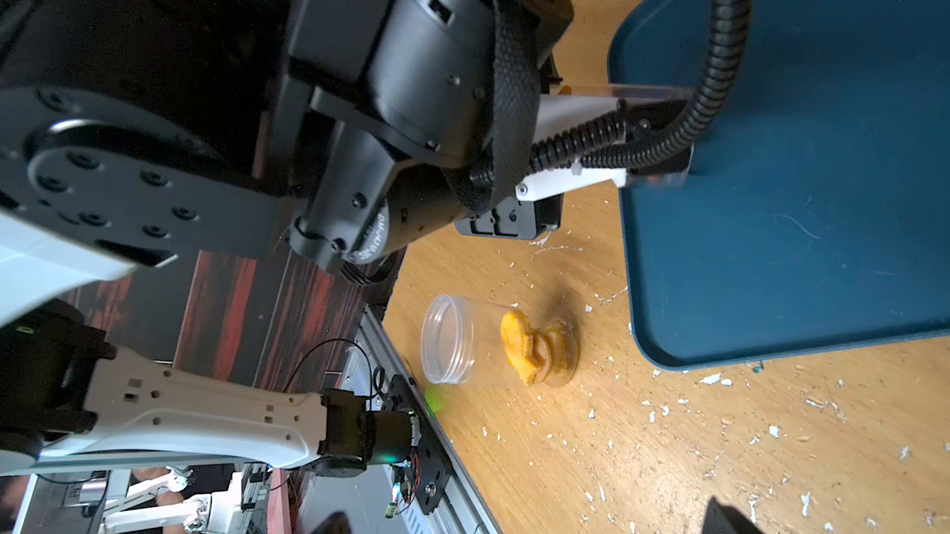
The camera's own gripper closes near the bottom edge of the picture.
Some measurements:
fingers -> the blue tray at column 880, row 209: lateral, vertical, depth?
7.5 in right / 1.4 in up / 6.0 in forward.
